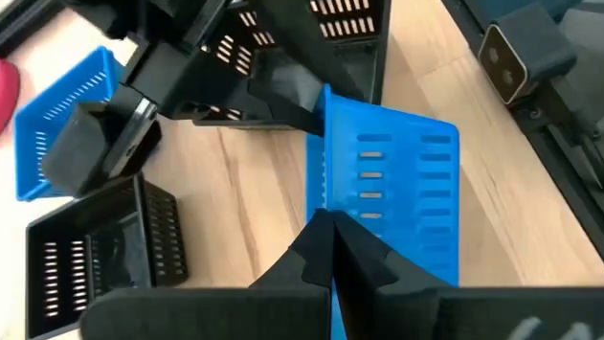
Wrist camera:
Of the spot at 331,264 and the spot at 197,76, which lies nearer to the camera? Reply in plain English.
That's the spot at 331,264.
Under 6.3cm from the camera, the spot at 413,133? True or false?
False
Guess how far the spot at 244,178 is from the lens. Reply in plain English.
29.2cm or so.
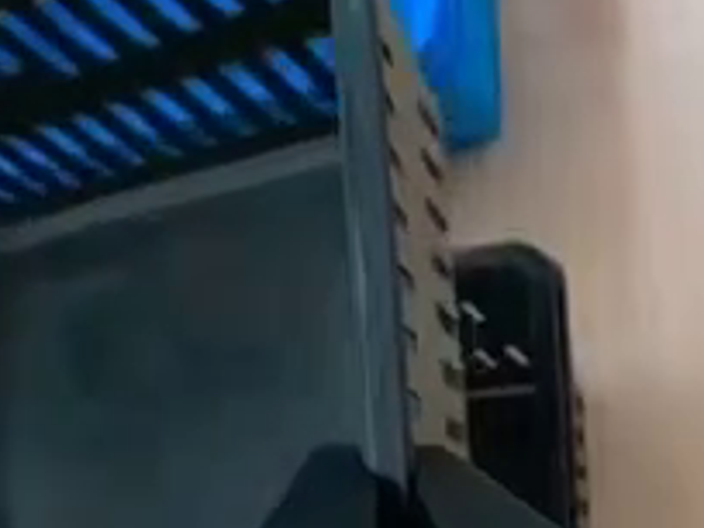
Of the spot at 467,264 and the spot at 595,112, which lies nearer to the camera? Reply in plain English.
That's the spot at 467,264.
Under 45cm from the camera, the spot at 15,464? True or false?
True
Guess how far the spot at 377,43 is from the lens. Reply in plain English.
11.6cm or so.
